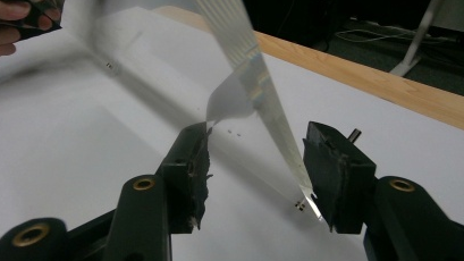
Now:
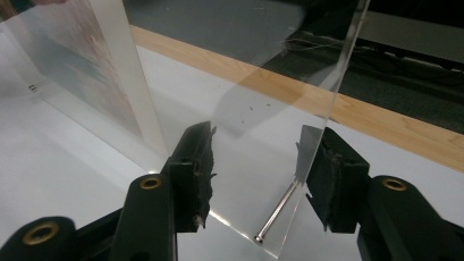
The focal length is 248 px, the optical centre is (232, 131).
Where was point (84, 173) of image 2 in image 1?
[148, 135]
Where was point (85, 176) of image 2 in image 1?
[149, 138]
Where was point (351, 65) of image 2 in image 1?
[423, 57]
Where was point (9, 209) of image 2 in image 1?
[91, 158]
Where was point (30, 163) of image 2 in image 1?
[106, 125]
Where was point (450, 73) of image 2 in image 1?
out of view
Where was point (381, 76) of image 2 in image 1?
[462, 71]
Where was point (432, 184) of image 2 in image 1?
out of view
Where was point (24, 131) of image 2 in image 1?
[102, 99]
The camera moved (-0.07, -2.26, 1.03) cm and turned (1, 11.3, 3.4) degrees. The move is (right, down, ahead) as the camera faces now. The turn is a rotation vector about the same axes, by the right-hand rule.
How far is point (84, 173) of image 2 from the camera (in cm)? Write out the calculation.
Match in image 1: (148, 135)
Lens distortion: small
Without the rotation = (148, 135) rotated by (-1, -11.3, -3.4) degrees = (89, 147)
Parallax in y = 147 - 173 = -26 px
Pixels from centre = 147 - 131 = 16 px
Depth = (focal length * move down - pixels from centre * move ahead) / parallax = (248 * (-2.26) - 16 * 1.03) / (-26) = (-560.48 - 16.48) / (-26) = -576.96 / (-26) = 22.2 cm
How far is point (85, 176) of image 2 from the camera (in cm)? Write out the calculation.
Match in image 1: (149, 138)
Lens distortion: small
Without the rotation = (149, 138) rotated by (-1, -11.3, -3.4) degrees = (91, 150)
Parallax in y = 150 - 176 = -26 px
Pixels from centre = 150 - 131 = 19 px
Depth = (focal length * move down - pixels from centre * move ahead) / parallax = (248 * (-2.26) - 19 * 1.03) / (-26) = (-560.48 - 19.57) / (-26) = -580.05 / (-26) = 22.3 cm
